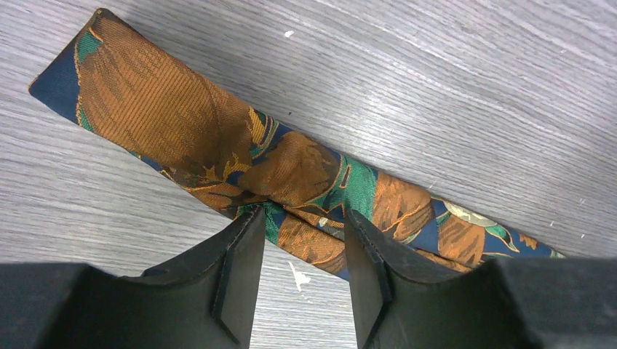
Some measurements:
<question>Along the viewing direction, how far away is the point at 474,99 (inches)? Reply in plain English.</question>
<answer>The point at 474,99 has a depth from the camera of 5.9 in.</answer>
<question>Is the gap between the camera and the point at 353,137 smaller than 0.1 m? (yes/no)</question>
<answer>no</answer>
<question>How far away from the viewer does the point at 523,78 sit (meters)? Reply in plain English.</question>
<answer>The distance from the camera to the point at 523,78 is 0.151 m.</answer>
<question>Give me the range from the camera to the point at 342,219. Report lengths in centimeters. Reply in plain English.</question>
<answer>The camera is separated from the point at 342,219 by 16.0 cm.</answer>
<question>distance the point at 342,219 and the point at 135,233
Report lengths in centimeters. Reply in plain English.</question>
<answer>The point at 342,219 and the point at 135,233 sit about 9.9 cm from each other.</answer>
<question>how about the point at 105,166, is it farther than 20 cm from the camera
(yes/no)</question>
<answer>no</answer>
